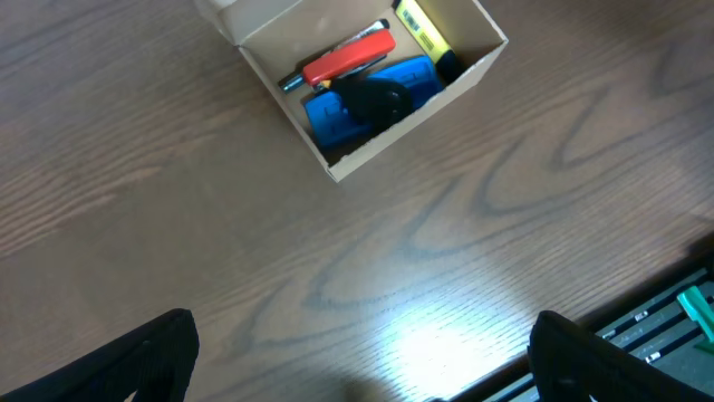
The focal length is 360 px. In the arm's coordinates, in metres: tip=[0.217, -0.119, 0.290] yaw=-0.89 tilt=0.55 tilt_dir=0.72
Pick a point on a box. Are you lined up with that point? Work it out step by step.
Box: pixel (283, 31)
Going straight down, the gripper lands at: (364, 258)
Gap right in the picture ≈ -0.073 m
Gap up in the picture ≈ 0.204 m
Picture right, in the arm's axes = (cos(yaw), sin(yaw)) = (cos(-0.89), sin(-0.89)) = (0.629, -0.777)
Picture up, in the arm's axes = (-sin(yaw), cos(yaw)) = (0.777, 0.629)
Move = gap right × picture right + gap up × picture up = -0.073 × (0.629, -0.777) + 0.204 × (0.777, 0.629) = (0.113, 0.185) m
Goal = tip + move = (0.217, -0.119) + (0.113, 0.185) = (0.330, 0.066) m
Length of the move = √(0.113² + 0.185²) = 0.217 m
Lined up (within 0.02 m)? 0.217 ≥ 0.02, so no
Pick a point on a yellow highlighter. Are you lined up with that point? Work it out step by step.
Yellow highlighter: pixel (422, 29)
Going straight down, the gripper lands at: (364, 258)
Gap right in the picture ≈ 0.061 m
Gap up in the picture ≈ 0.247 m
Picture right, in the arm's axes = (cos(yaw), sin(yaw)) = (cos(-0.89), sin(-0.89)) = (0.629, -0.777)
Picture up, in the arm's axes = (-sin(yaw), cos(yaw)) = (0.777, 0.629)
Move = gap right × picture right + gap up × picture up = 0.061 × (0.629, -0.777) + 0.247 × (0.777, 0.629) = (0.230, 0.108) m
Goal = tip + move = (0.217, -0.119) + (0.230, 0.108) = (0.447, -0.011) m
Length of the move = √(0.230² + 0.108²) = 0.254 m
Lined up (within 0.02 m)? 0.254 ≥ 0.02, so no
